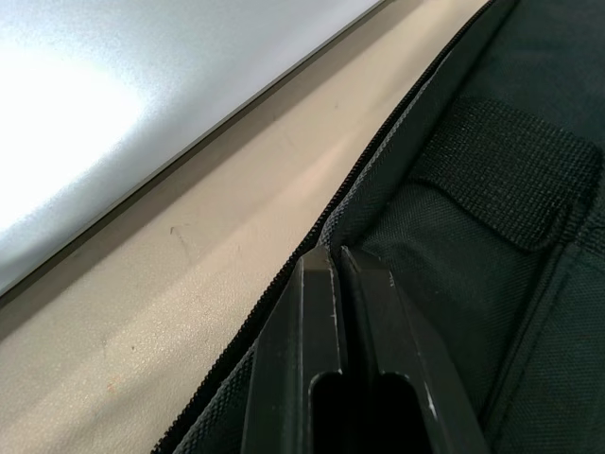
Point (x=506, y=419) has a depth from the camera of 0.084 metres.
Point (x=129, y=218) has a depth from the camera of 0.117 metres.
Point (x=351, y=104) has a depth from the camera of 0.142 metres.
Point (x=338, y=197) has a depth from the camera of 0.108 metres.
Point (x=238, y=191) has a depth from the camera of 0.126 metres.
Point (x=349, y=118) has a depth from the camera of 0.139 metres.
